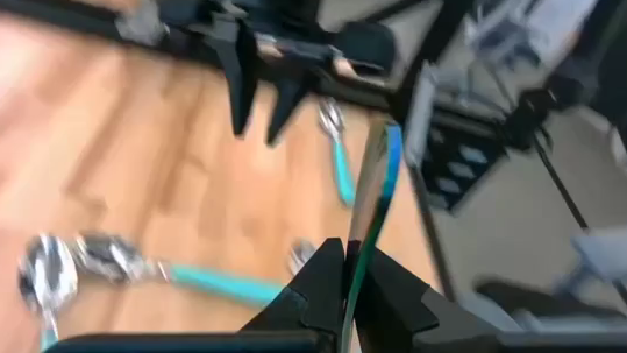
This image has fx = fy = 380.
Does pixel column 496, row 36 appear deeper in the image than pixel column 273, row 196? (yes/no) Yes.
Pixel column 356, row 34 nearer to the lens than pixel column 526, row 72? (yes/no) Yes.
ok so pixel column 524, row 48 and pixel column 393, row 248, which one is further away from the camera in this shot Pixel column 524, row 48.
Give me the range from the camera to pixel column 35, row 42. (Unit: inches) 19.7 in.
